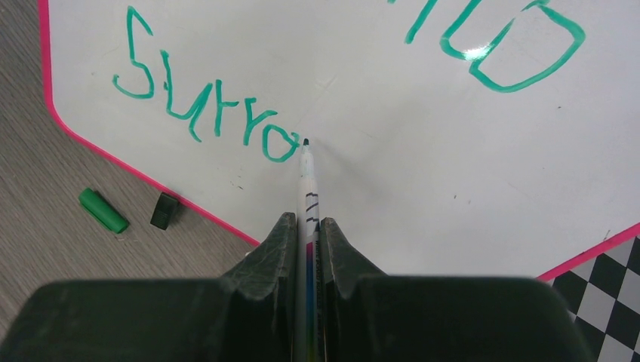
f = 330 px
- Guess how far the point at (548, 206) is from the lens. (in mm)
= 180
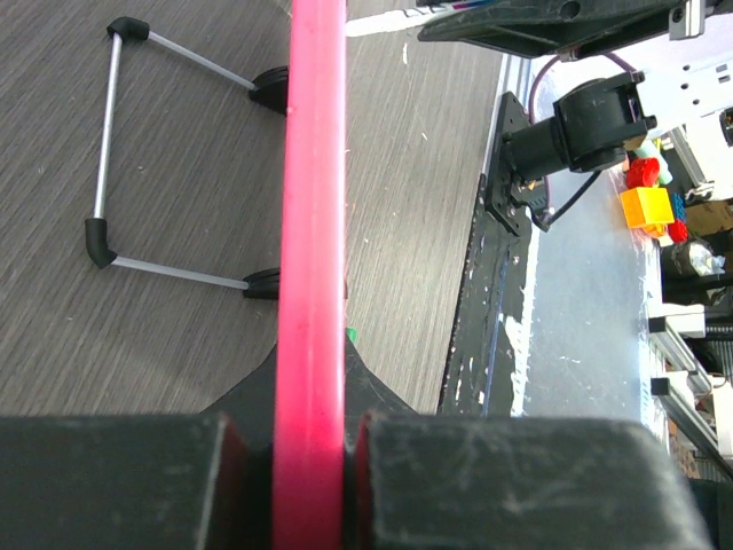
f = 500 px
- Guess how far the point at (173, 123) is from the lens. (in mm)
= 300
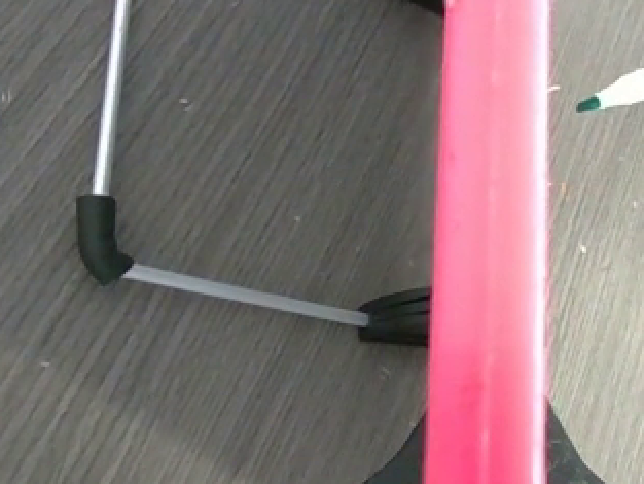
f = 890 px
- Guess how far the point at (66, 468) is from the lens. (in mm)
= 262
